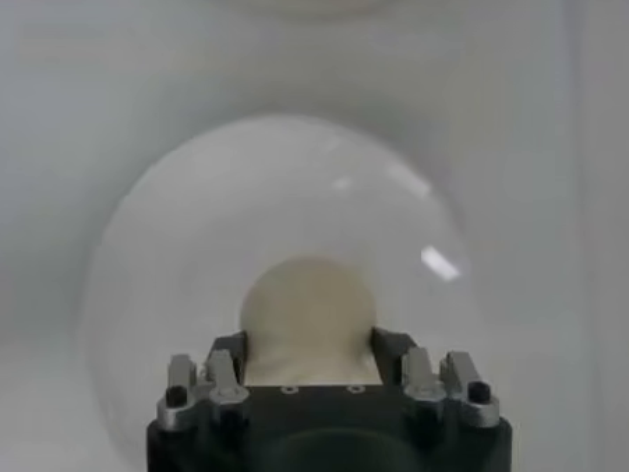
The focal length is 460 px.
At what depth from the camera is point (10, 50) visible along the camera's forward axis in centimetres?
31.9

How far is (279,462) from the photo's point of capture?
12.9cm

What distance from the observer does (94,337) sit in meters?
0.32

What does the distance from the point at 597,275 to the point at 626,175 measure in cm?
10.9

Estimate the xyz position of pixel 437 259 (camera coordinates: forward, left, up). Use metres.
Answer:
(0.397, -0.104, -0.020)

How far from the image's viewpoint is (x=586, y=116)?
1.549 ft

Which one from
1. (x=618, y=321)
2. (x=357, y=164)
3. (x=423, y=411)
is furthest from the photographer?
(x=618, y=321)

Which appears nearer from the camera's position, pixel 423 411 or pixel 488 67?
pixel 423 411

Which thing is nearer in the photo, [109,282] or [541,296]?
[109,282]

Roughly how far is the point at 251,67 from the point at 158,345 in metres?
0.23

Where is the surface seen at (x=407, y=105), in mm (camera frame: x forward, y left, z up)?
(413, -83, 116)

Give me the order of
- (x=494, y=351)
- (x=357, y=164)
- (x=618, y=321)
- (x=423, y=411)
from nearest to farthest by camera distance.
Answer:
(x=423, y=411) < (x=357, y=164) < (x=494, y=351) < (x=618, y=321)

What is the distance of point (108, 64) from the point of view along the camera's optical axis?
33.9 cm

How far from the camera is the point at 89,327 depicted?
316mm

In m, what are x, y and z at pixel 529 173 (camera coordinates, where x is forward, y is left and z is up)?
(0.448, -0.205, 0.059)

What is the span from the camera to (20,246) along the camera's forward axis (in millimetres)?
313

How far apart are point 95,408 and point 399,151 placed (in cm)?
31.7

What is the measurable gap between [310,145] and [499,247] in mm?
205

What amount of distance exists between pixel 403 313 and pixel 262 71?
0.23m

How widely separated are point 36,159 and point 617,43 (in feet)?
1.83

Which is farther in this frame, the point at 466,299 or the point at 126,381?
the point at 466,299

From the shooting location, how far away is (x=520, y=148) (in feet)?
1.47

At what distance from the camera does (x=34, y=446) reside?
307 mm
